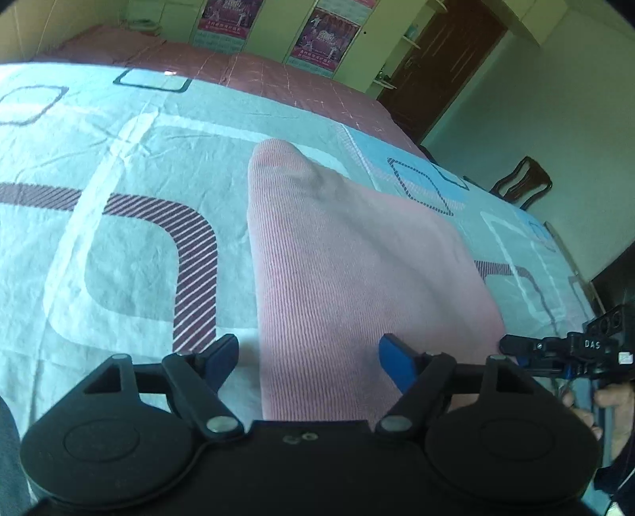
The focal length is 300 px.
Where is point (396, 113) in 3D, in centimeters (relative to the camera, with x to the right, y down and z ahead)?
(92.8, -171.1, 282.9)

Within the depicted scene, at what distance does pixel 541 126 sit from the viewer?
5.965 feet

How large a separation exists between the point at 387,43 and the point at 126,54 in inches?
75.85

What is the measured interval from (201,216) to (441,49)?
129.56 inches

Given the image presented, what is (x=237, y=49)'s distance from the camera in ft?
5.56

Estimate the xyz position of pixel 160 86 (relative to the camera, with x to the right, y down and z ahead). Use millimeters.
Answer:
(-193, -234, 289)

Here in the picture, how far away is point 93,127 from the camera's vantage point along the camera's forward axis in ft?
0.66

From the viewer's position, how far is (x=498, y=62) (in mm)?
2167

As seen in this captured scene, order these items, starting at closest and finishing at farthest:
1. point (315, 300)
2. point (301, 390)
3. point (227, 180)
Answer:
point (301, 390) → point (315, 300) → point (227, 180)

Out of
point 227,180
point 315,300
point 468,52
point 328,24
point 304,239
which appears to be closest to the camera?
point 315,300

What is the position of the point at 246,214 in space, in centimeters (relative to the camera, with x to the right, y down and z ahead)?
(-4.7, -4.1, 21.0)

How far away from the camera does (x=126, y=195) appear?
0.18 m

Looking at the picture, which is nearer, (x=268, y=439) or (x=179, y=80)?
(x=268, y=439)

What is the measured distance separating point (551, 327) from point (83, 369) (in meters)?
0.60

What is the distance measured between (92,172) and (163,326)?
0.14 meters

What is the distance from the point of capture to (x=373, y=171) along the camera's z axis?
374 millimetres

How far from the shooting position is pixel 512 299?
36.7cm

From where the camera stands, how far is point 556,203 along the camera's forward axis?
1.74 metres

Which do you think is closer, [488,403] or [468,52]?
[488,403]

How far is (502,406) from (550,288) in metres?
0.63

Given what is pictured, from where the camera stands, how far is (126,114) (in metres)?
0.23

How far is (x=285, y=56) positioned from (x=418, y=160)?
1963mm

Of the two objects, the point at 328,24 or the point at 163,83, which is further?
the point at 328,24
